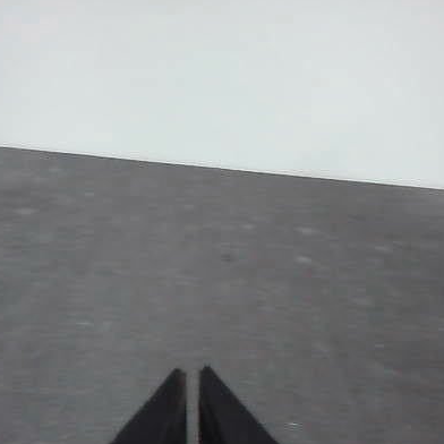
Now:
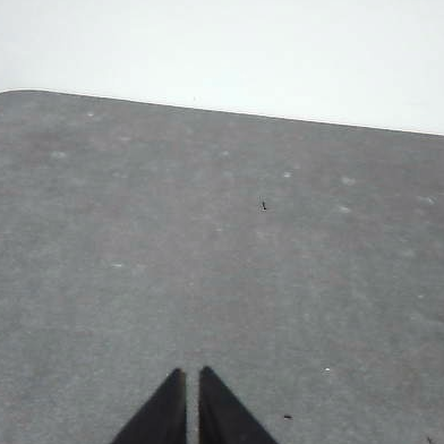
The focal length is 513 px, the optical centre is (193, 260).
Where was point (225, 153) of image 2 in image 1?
[189, 206]
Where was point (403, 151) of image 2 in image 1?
[358, 201]
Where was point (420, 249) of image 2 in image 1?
[377, 298]
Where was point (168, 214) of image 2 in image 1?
[133, 269]
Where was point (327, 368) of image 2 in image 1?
[292, 423]
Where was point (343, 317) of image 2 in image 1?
[306, 369]
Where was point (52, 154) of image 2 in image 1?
[17, 211]
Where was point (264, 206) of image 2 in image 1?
[227, 259]
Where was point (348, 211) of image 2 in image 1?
[308, 261]
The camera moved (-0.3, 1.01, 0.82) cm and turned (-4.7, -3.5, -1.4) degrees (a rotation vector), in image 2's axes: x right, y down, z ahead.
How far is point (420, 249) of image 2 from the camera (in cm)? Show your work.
Same point in image 1: (377, 298)
Lens distortion: small
Without the rotation = (377, 298) rotated by (4.7, 3.5, 1.4) degrees = (412, 261)
Disparity in y = 261 - 249 = 12 px
Pixels from centre = 261 - 260 = 1 px
Depth = (focal length × move down - pixels from centre × move ahead) / disparity = (513 × 1.01 - 1 × 0.82) / 12 = (518.13 - 0.82) / 12 = 517.31 / 12 = 43.1 cm
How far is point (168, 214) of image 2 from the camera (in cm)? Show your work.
Same point in image 1: (133, 269)
Lens distortion: small
Without the rotation = (133, 269) rotated by (4.7, 3.5, 1.4) degrees = (165, 226)
Disparity in y = 226 - 214 = 12 px
Pixels from centre = 226 - 260 = -34 px
Depth = (focal length × move down - pixels from centre × move ahead) / disparity = (513 × 1.01 - (-34) × 0.82) / 12 = (518.13 - (-27.88)) / 12 = 546.01 / 12 = 45.5 cm
